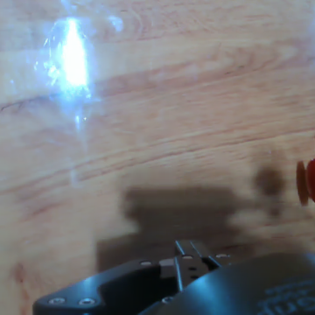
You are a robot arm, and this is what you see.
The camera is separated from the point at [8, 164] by 12.9 inches.
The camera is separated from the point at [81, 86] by 13.0 inches.
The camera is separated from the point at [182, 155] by 13.8 inches.
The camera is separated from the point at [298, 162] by 14.5 inches.
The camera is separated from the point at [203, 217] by 14.1 inches.
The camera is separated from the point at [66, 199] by 13.3 inches.
